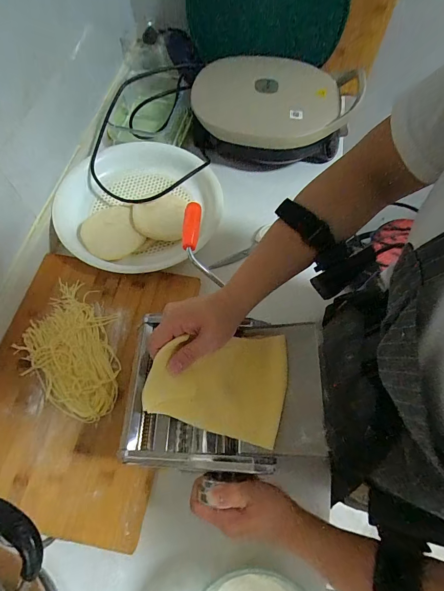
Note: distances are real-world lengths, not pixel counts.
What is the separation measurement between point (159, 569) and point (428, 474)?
0.342 metres

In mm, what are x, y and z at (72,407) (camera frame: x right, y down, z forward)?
(-216, 162, 471)

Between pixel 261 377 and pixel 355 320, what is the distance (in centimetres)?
12.6

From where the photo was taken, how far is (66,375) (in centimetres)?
48.9

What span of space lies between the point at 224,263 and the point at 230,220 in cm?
8.4

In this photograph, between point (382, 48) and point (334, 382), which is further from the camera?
point (382, 48)

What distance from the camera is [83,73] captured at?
864 millimetres

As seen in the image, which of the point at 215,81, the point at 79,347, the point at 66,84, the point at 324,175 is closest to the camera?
the point at 324,175

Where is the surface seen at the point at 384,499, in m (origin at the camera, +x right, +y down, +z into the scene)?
(0.167, 0.211, 0.337)

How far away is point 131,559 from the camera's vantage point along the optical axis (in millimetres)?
414

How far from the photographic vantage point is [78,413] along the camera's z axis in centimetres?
46.9

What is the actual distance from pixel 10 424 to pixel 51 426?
2.41 inches

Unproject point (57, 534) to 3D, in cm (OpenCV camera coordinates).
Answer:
(-20.6, 30.0, 40.9)

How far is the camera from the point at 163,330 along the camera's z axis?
342 mm

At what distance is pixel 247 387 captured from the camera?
37.8 centimetres

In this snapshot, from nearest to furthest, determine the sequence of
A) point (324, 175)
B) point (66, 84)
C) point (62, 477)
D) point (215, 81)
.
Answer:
point (324, 175), point (62, 477), point (215, 81), point (66, 84)

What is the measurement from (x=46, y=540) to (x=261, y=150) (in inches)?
27.59

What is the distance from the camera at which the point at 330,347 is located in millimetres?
378

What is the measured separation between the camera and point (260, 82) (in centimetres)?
67.1

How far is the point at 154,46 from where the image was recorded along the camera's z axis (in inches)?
32.79

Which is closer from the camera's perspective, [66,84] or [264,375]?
[264,375]

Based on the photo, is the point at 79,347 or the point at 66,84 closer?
the point at 79,347

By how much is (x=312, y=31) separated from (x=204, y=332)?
728 mm
